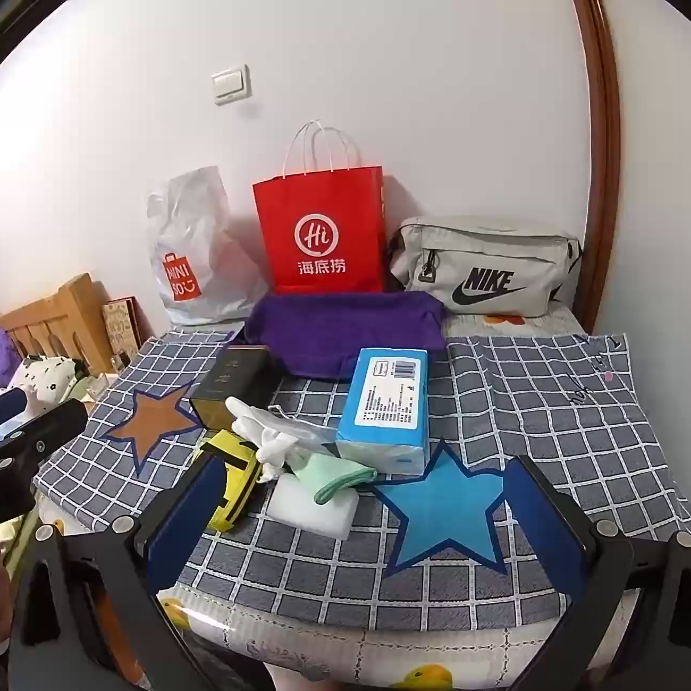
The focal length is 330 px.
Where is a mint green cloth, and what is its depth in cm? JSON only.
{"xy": [321, 473], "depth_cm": 28.8}
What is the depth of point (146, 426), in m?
0.417
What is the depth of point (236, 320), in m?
0.654
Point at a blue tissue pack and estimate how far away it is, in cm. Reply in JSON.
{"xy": [384, 432], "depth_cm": 32.1}
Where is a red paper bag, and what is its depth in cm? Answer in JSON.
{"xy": [321, 219], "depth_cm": 55.5}
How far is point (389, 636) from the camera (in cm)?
20.1
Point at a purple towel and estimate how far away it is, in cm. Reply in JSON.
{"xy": [315, 334], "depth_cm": 56.8}
